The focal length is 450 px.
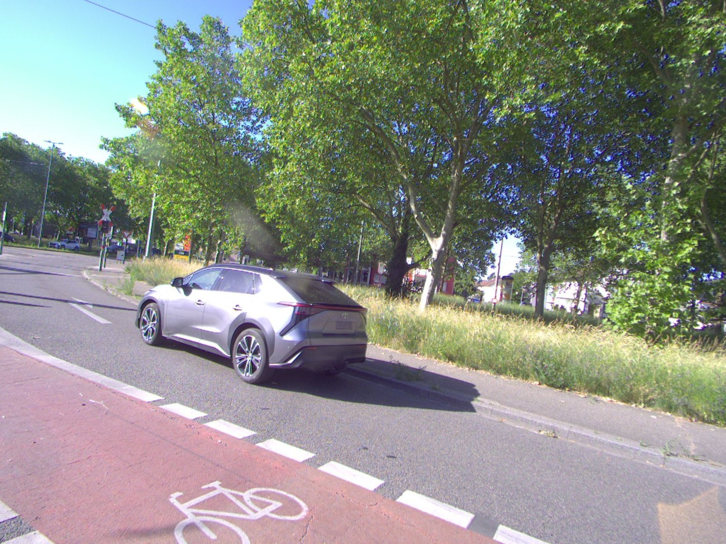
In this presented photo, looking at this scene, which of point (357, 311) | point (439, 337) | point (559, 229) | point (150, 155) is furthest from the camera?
point (559, 229)

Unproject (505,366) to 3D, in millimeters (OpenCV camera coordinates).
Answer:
(2762, 1777, 8727)

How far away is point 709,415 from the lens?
6.89 m

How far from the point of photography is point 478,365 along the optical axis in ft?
29.8

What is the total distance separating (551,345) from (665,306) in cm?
546

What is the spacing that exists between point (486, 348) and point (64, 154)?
91.4m

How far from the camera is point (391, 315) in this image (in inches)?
463

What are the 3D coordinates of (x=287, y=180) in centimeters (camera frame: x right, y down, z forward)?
(-293, -343, 1748)

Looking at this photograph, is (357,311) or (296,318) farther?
(357,311)

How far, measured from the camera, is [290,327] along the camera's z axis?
575cm

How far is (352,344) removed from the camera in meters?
6.04

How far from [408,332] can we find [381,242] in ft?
152

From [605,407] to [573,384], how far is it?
86 centimetres

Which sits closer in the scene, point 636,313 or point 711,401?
point 711,401

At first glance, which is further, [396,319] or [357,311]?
[396,319]

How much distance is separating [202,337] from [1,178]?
3122 inches

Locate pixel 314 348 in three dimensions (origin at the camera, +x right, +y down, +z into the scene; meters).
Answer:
(-0.61, 0.94, 5.60)

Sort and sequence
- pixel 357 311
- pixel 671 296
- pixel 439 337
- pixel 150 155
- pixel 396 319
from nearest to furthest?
pixel 357 311 < pixel 439 337 < pixel 396 319 < pixel 671 296 < pixel 150 155

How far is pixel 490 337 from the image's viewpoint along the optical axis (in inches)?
426

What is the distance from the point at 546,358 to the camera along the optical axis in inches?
329

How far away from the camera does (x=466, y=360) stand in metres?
9.09

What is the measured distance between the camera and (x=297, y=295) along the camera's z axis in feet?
19.6

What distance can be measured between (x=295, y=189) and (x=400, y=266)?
15045 millimetres
